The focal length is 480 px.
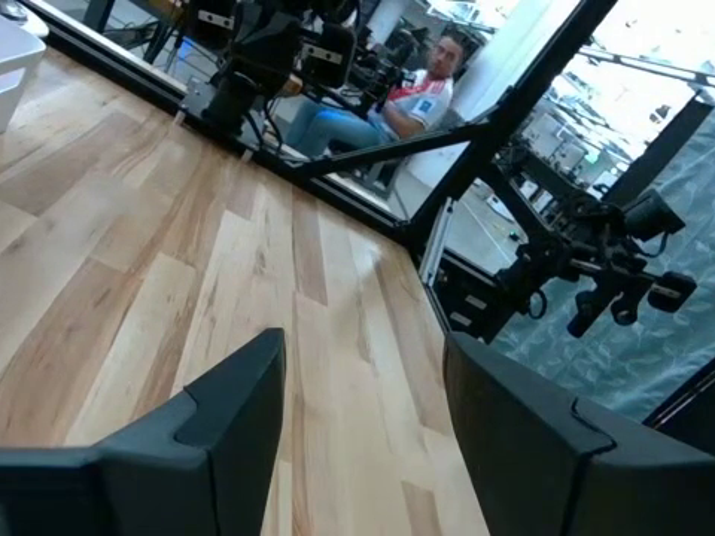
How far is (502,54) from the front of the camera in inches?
144.03

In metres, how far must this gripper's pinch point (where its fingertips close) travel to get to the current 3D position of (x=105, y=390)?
0.22

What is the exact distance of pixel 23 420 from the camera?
22.7 centimetres

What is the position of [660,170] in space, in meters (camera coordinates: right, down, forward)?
(1.488, -0.480, 2.442)

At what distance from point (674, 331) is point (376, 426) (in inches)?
87.88

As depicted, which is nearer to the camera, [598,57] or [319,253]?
[319,253]

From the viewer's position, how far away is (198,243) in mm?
454

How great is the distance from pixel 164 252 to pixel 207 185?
0.18 m

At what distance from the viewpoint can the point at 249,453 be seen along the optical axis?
7.0 centimetres

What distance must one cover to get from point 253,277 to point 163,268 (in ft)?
0.32

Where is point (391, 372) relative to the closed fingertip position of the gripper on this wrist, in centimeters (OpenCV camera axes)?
(2.8, 8.4, 36.8)

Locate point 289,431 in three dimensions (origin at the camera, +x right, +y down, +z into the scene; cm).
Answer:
(-4.7, 11.4, 33.2)

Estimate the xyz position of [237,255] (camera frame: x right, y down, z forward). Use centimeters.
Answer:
(-12.1, -1.3, 48.1)

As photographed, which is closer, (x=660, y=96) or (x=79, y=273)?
(x=79, y=273)

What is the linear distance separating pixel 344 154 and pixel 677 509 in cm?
72.8

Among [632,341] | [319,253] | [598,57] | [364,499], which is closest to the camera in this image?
[364,499]

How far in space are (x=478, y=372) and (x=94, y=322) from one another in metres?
0.29

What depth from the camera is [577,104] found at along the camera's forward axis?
13.851 feet

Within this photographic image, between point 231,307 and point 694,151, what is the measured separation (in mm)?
2624

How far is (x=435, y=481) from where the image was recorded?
1.266 feet

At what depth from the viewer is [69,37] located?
629 mm

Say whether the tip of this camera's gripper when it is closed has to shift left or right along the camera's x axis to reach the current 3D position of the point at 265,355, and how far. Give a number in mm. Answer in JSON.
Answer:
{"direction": "left", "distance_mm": 21}

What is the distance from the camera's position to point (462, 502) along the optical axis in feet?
1.26

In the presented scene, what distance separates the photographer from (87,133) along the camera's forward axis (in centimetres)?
49.3

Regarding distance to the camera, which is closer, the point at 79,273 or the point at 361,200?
the point at 79,273

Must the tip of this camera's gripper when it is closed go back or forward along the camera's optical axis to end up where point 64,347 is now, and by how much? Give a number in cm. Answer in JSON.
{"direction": "forward", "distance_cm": 16.4}

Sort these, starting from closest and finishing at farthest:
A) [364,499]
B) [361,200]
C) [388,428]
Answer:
[364,499], [388,428], [361,200]
